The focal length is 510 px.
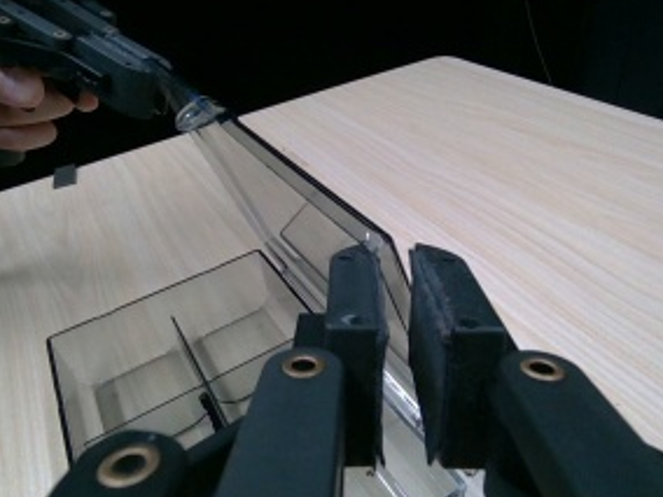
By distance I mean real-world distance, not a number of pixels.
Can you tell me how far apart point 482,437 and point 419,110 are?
0.525 meters

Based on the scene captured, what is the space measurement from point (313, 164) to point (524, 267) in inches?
9.01

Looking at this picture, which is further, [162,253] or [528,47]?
[528,47]

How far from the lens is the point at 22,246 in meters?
0.422

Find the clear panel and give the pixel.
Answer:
(285, 206)

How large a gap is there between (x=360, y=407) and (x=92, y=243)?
39.6cm

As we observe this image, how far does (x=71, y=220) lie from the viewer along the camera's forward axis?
1.472 feet

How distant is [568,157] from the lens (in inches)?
17.53

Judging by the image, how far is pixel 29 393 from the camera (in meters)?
0.296

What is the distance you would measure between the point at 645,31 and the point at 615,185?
38.69 inches

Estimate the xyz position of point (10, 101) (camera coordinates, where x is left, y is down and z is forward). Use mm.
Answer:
(156, -72, 248)

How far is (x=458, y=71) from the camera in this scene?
0.653 meters

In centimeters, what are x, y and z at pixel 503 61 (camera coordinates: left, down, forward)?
(-48.5, -52.8, 141.7)

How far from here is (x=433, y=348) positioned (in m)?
0.077

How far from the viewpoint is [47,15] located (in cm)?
25.6

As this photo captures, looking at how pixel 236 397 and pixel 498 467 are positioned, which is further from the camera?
pixel 236 397

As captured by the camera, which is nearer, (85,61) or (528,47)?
(85,61)

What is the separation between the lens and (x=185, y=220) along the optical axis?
0.428m
